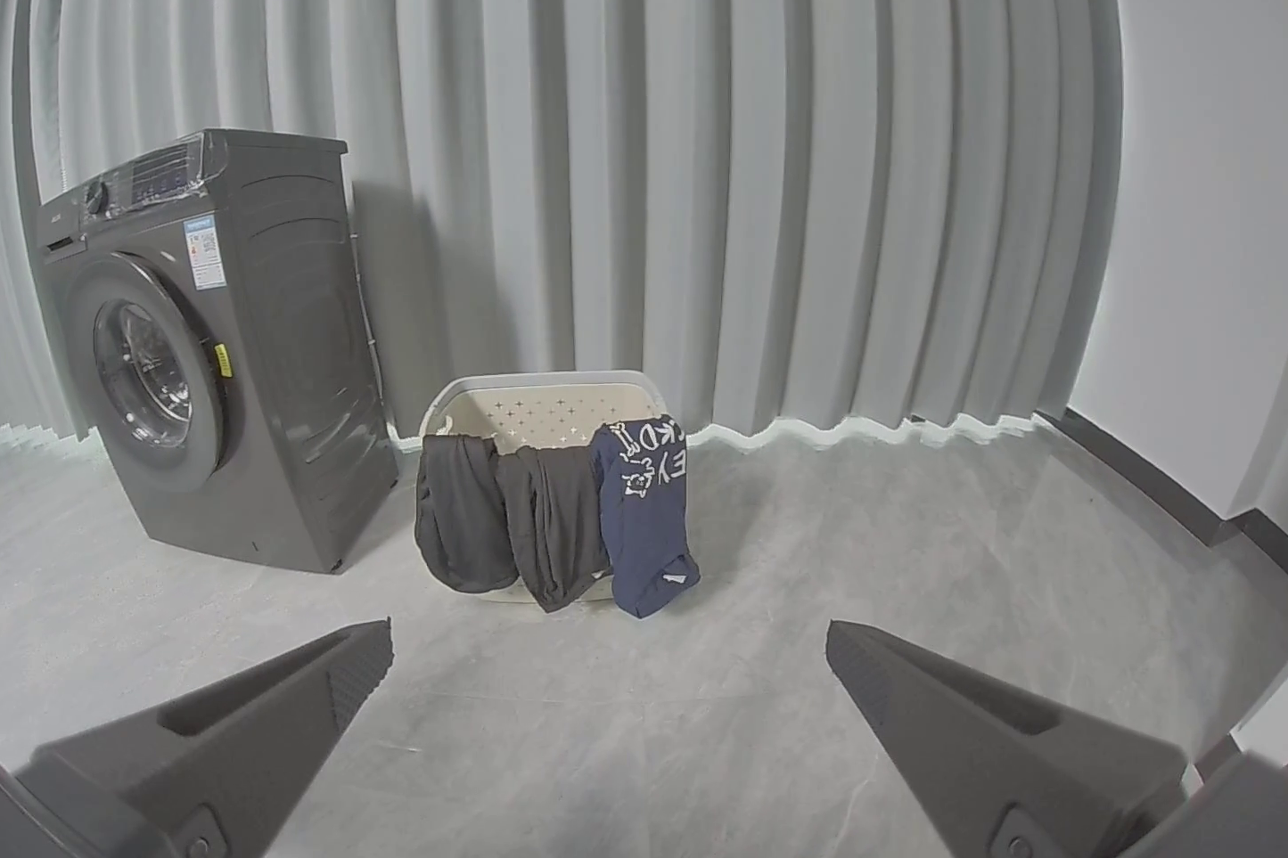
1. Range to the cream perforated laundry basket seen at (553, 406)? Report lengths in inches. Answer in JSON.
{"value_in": 35.2}
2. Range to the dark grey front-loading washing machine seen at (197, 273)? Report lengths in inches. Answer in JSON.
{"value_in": 22.5}
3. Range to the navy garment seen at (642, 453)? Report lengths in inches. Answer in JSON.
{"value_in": 24.5}
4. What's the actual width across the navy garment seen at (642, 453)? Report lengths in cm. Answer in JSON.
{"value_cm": 12.5}
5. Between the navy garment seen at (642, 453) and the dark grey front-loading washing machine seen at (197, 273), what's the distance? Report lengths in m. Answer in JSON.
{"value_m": 0.736}
